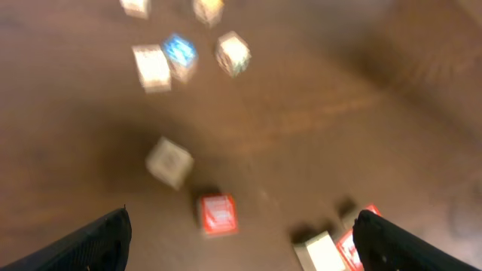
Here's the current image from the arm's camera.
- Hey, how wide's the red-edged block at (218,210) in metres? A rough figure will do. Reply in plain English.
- Measured across, the red-edged block at (218,210) comes to 0.03m.
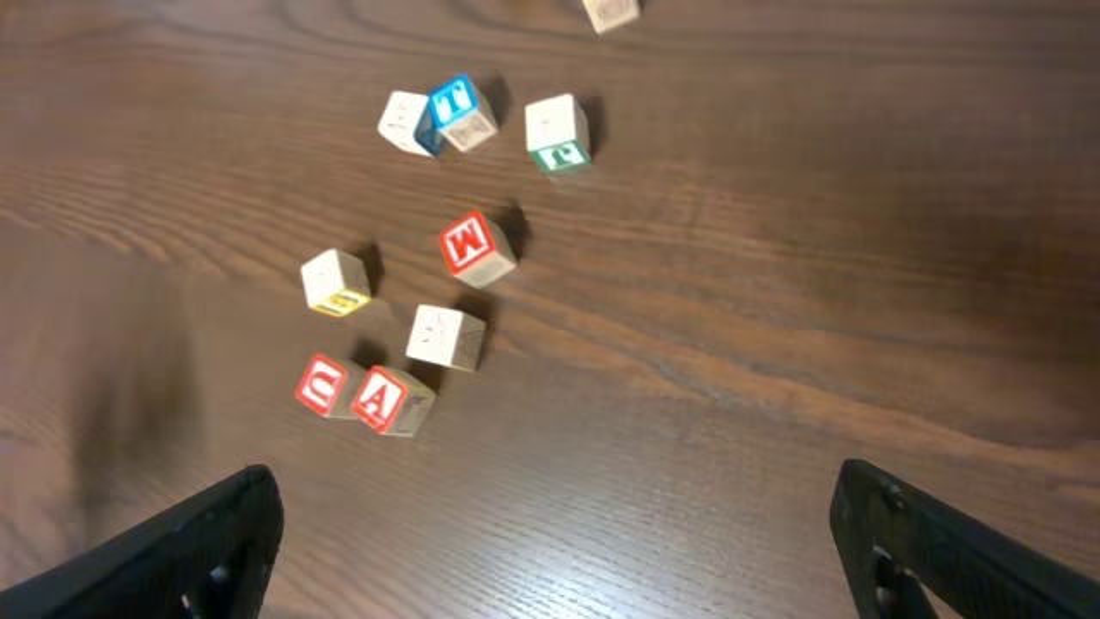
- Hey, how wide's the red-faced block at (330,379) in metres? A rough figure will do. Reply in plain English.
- Measured across, the red-faced block at (330,379) comes to 0.03m.
